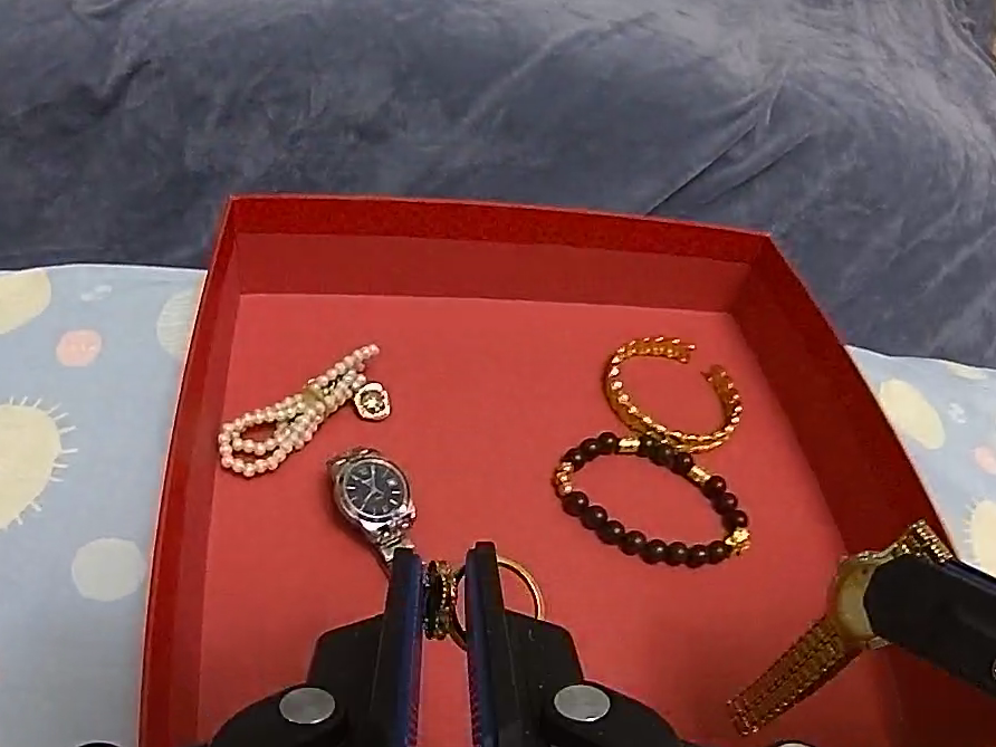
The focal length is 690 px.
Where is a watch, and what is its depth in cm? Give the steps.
Location: (373, 494)
Endpoints: (339, 455), (407, 533)
Span in pixels = √((407 − 339)² + (533 − 455)²) = 103 px
Real span ≈ 3.2 cm
Distance = focal length × real span / span in pixels = 690 × 3.2 / 103 = 21.4 cm
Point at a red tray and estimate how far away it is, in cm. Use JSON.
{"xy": [497, 312], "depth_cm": 29.8}
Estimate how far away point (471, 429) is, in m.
0.254
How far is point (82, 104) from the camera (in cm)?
58.7
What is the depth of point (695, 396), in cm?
28.1
